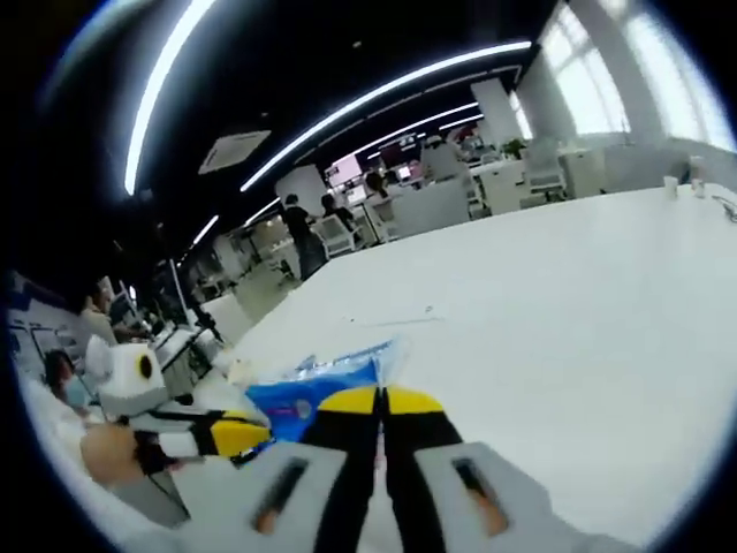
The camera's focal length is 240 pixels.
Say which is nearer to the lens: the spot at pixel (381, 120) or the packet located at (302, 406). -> The packet located at (302, 406) is nearer.
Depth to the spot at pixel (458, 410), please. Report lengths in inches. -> Maybe 10.2 in.
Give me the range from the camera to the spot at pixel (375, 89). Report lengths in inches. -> Looks like 119.1 in.
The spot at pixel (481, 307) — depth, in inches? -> About 16.7 in.
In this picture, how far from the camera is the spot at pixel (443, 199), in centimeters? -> 123.7 cm or so.
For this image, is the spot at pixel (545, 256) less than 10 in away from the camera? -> nope
